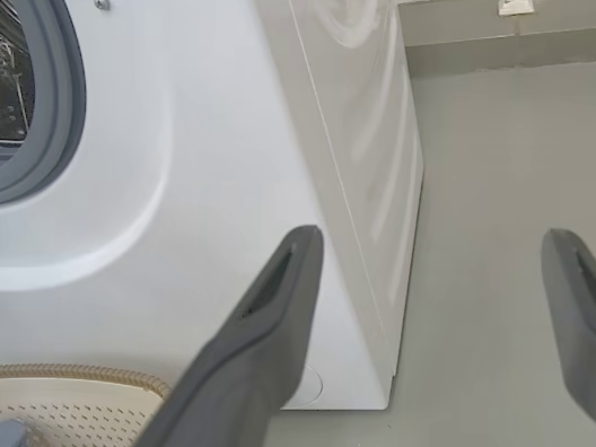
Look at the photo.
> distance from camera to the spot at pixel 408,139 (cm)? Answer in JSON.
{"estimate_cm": 71.2}
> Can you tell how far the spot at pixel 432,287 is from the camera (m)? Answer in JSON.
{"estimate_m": 0.666}
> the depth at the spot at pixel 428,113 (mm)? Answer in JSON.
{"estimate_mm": 961}
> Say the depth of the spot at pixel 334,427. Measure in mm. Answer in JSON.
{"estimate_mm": 577}
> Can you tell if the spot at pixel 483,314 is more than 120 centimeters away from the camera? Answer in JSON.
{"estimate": false}
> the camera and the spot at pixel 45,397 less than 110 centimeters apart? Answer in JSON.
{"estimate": true}
